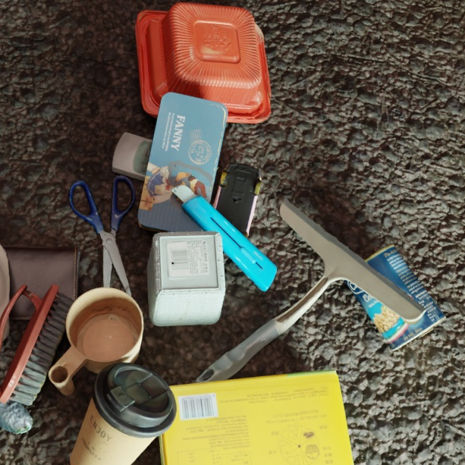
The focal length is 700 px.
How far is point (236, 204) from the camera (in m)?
0.879
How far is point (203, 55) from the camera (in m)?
0.890
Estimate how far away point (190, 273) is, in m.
0.778
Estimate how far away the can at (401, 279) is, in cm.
85.1
